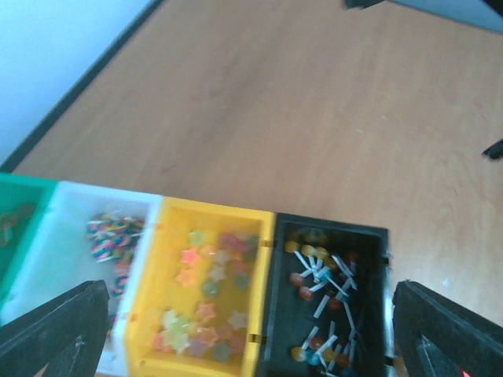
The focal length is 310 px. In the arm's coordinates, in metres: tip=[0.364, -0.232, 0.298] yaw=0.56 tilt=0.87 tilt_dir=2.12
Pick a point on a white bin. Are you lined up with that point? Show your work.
White bin: pixel (60, 262)
Going straight down, the gripper lands at: (248, 323)
Error right in the picture: about -0.204 m
Error up in the picture: about 0.061 m
Picture right, in the arm's axes = (cos(yaw), sin(yaw)) = (cos(0.56), sin(0.56)) = (0.847, 0.531)
Picture up, in the arm's axes = (-sin(yaw), cos(yaw)) = (-0.531, 0.847)
Move = error right * picture right + error up * picture up = -0.204 * (0.847, 0.531) + 0.061 * (-0.531, 0.847) = (-0.205, -0.057) m
Target = tip + move = (0.364, -0.232) + (-0.205, -0.057) = (0.159, -0.289) m
Length of the move = sqrt((-0.205)^2 + (-0.057)^2) = 0.213 m
Lined up (within 0.02 m)? 0.213 >= 0.02, so no
